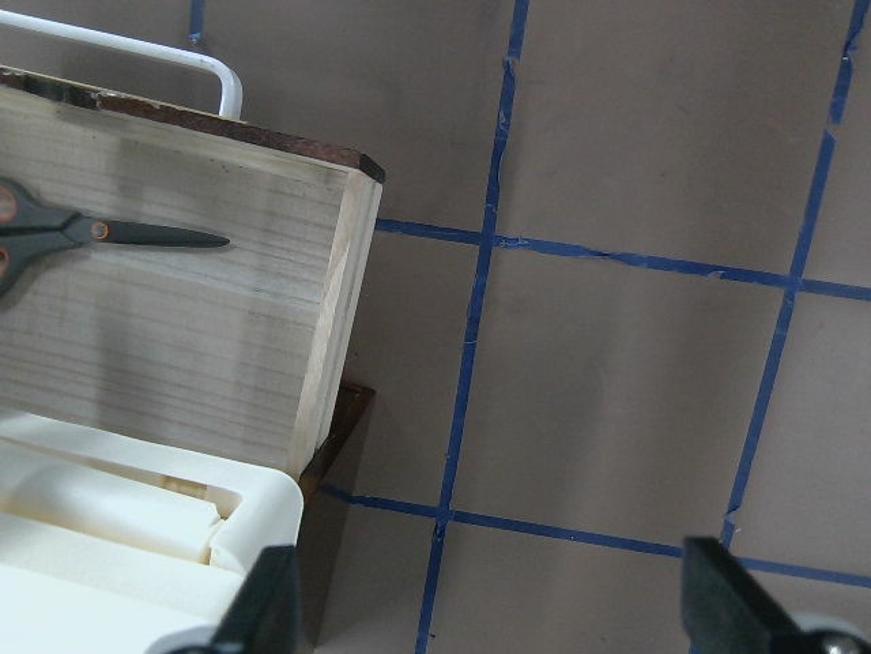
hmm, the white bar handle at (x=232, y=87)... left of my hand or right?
left
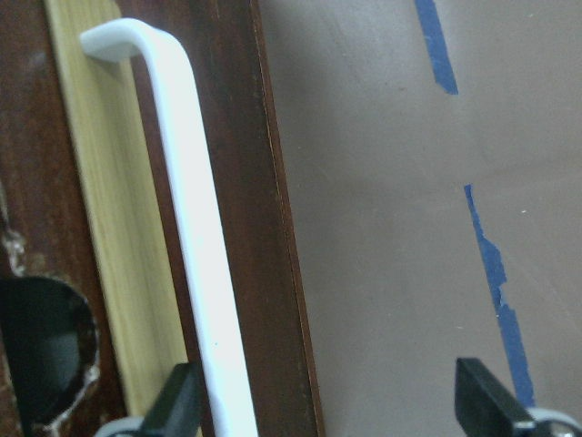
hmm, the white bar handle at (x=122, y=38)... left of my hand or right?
left
